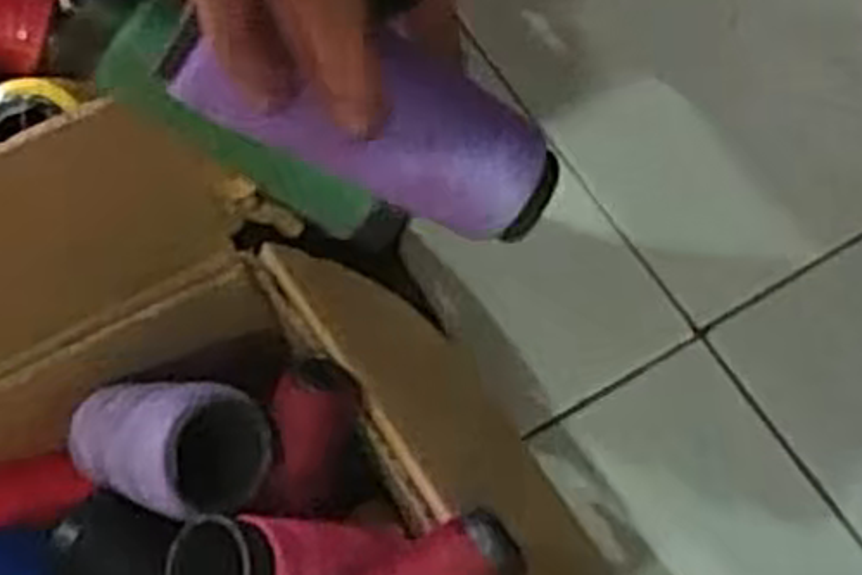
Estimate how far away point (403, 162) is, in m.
0.339
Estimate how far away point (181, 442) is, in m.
0.501
